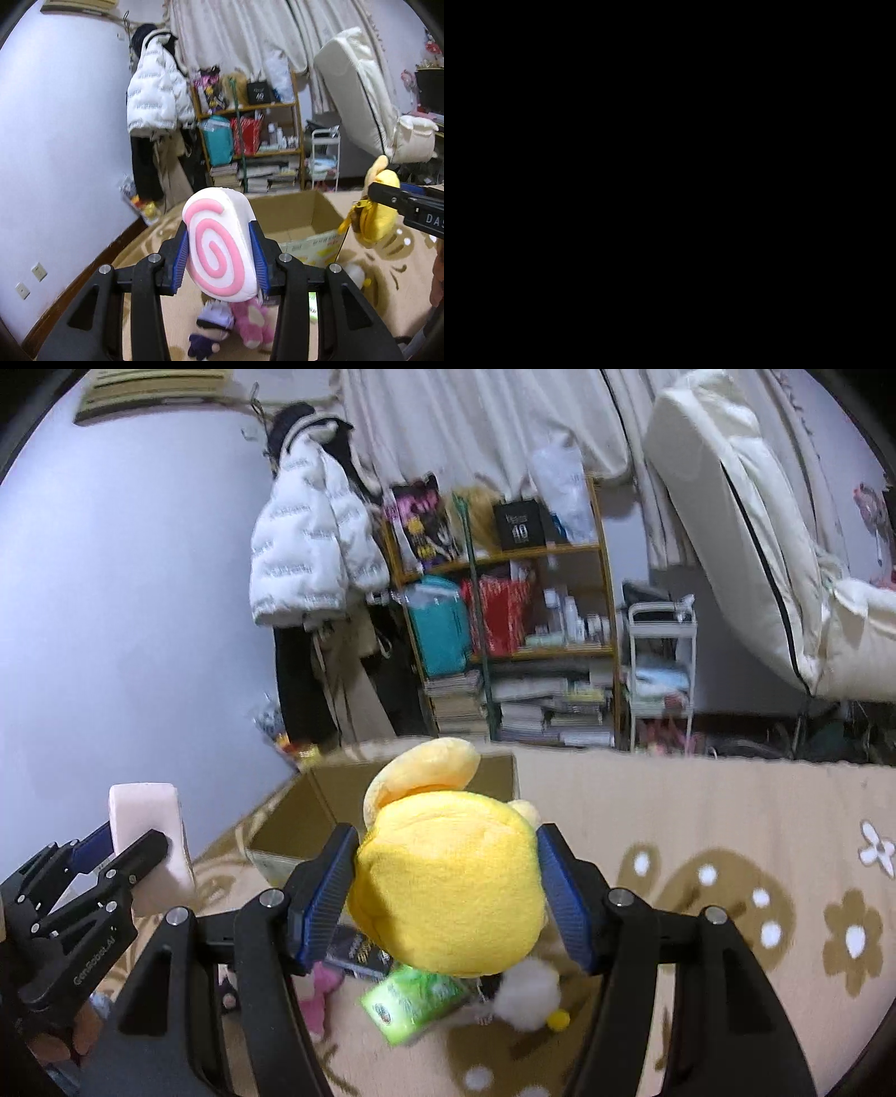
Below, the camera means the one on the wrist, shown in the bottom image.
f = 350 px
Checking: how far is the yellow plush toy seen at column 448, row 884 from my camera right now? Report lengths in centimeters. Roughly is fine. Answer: 10 centimeters
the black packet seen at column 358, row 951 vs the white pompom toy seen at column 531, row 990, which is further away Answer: the black packet
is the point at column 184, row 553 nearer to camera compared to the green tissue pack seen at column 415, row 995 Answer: no
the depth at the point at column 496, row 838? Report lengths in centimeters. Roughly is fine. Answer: 10 centimeters
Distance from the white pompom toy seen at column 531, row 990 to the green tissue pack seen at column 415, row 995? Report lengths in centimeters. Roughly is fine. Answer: 9 centimeters
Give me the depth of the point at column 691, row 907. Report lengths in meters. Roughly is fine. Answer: 0.24 meters
